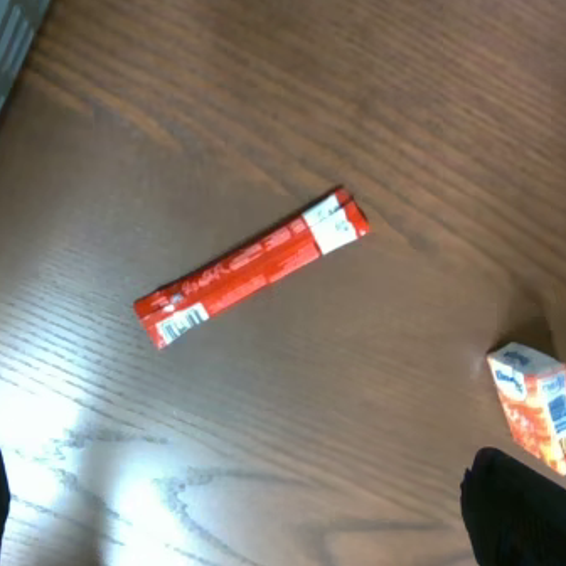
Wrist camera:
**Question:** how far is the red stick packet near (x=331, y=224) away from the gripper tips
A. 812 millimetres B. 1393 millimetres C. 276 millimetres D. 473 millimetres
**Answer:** C.

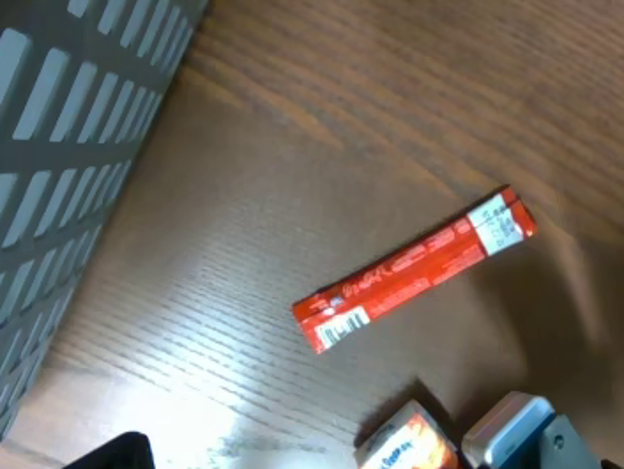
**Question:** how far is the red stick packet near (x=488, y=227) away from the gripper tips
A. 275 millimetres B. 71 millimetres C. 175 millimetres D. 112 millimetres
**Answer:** A.

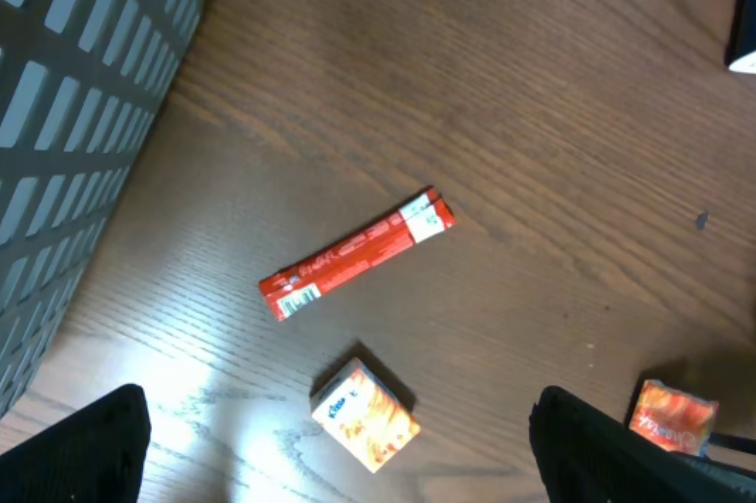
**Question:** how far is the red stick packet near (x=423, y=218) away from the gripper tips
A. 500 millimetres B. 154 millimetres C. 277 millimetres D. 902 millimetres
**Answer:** C.

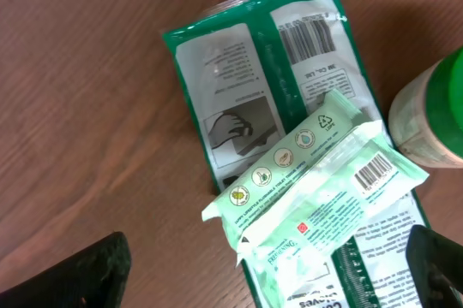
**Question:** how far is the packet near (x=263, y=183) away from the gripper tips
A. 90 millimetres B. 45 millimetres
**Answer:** A.

